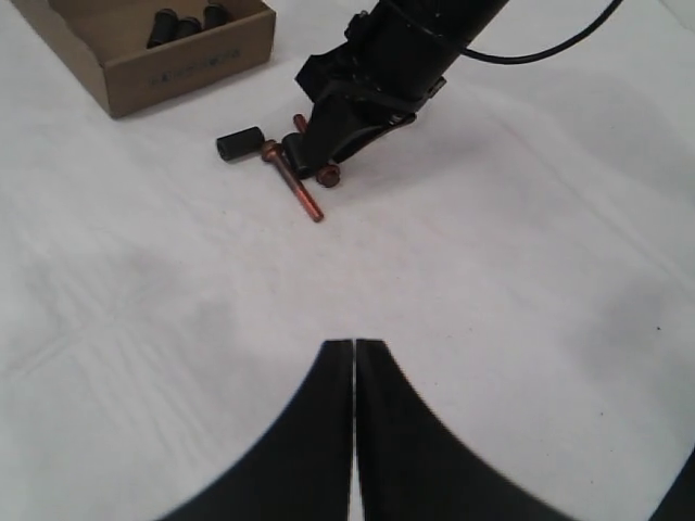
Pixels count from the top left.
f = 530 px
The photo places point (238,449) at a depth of 31.1 centimeters.
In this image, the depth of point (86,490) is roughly 28.8 centimeters.
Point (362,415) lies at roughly 9.6 centimeters from the camera.
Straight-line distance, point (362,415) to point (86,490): 25.9 centimeters.
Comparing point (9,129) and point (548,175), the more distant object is point (548,175).
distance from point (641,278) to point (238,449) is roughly 35.1 centimeters
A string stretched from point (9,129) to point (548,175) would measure 43.2 centimeters.
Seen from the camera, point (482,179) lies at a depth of 46.5 centimeters.
